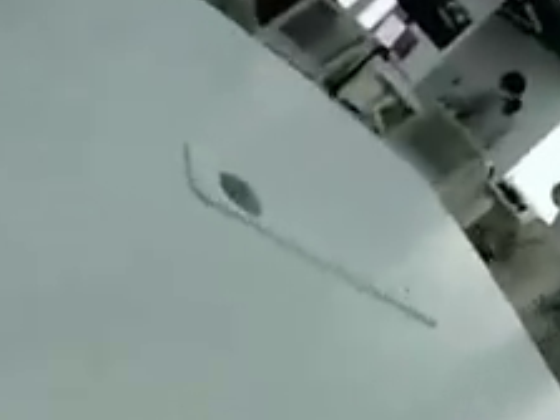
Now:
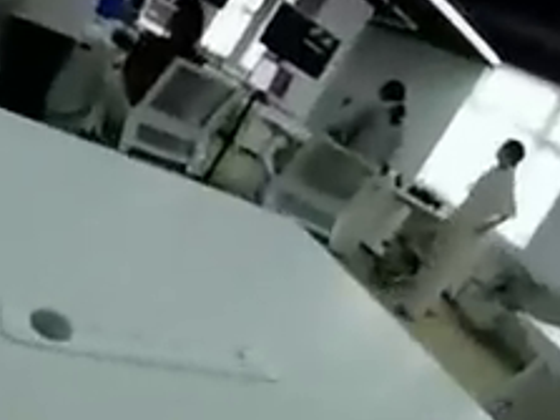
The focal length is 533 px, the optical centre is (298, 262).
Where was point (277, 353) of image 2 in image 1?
[431, 299]
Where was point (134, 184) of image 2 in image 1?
[293, 90]
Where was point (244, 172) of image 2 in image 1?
hidden
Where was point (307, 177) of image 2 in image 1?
[414, 142]
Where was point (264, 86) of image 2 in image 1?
[388, 43]
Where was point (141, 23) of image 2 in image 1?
out of view
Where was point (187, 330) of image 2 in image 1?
[358, 248]
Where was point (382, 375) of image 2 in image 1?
[507, 352]
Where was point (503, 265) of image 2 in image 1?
out of view
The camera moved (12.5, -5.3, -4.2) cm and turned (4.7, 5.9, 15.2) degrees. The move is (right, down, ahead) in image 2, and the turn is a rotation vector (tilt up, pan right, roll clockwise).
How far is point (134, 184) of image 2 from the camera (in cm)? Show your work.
Same point in image 1: (293, 90)
Lens distortion: too large to triangulate
Depth by eye ≈ 87.4 cm
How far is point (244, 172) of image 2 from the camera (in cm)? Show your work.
Same point in image 1: hidden, so can't triangulate
Depth by eye ≈ 367.3 cm
